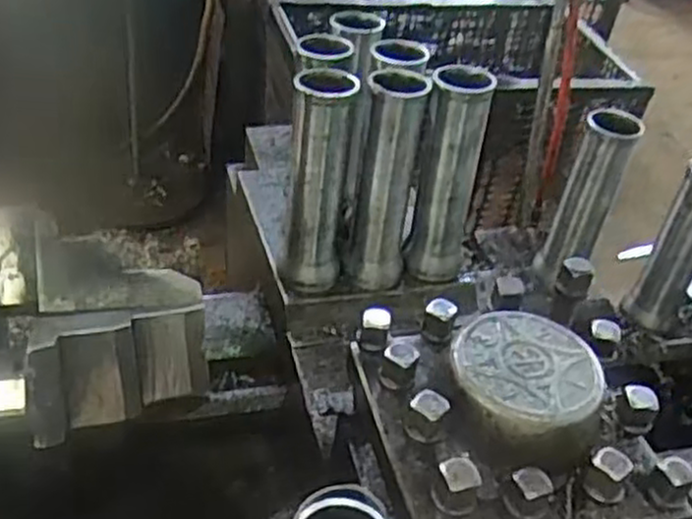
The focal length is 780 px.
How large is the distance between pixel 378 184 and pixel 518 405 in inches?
11.69

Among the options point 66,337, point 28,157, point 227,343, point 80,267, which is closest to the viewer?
point 66,337

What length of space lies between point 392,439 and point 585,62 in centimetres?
176.7

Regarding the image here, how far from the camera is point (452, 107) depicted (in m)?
0.638

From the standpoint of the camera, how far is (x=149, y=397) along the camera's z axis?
49.6 centimetres

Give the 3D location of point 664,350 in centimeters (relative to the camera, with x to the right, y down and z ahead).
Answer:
(31.8, 9.1, 79.7)

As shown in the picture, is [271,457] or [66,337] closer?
[66,337]

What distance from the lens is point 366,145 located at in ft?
2.112

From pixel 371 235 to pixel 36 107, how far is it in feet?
6.695

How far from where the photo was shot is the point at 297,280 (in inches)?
27.44

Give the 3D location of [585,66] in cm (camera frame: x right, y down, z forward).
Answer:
(59.8, -48.3, 198.5)

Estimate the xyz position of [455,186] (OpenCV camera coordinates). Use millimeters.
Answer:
(94, -63, 680)

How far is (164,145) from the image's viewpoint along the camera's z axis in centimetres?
239.6

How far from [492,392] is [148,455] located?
1.383 ft

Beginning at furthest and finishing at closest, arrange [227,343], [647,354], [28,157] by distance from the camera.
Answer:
[28,157] > [647,354] > [227,343]

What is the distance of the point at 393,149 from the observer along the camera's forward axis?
2.096ft

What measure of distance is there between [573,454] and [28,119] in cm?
234.7

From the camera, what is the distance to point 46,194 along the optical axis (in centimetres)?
245.1

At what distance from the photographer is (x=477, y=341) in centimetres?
43.8

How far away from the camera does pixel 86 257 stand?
0.516 metres

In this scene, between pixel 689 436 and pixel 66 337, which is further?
pixel 689 436

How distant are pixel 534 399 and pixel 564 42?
1.759 ft
